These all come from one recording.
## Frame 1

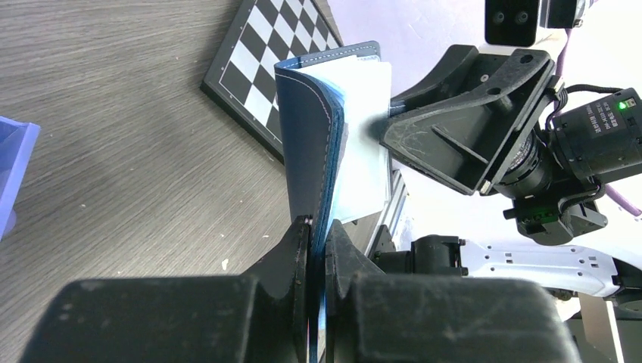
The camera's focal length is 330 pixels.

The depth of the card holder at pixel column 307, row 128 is 14.1 cm.
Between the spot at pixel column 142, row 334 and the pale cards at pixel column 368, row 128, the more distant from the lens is the pale cards at pixel column 368, row 128.
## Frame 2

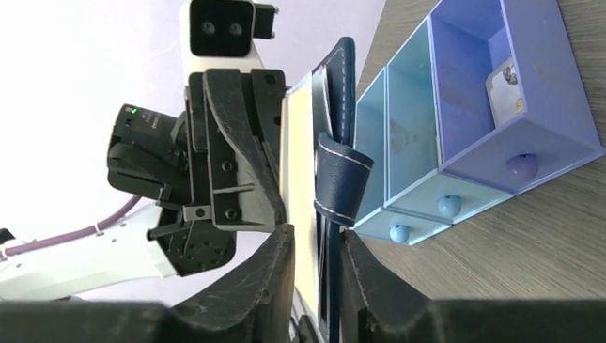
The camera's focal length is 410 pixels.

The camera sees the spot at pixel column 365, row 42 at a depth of 73.0 cm.
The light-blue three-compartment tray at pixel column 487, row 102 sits 34.1 cm from the camera.
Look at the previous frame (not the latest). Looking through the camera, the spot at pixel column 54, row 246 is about 20.3 cm away.
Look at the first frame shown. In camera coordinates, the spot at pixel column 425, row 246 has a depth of 52.0 cm.
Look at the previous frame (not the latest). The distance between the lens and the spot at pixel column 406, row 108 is 21.6 cm.
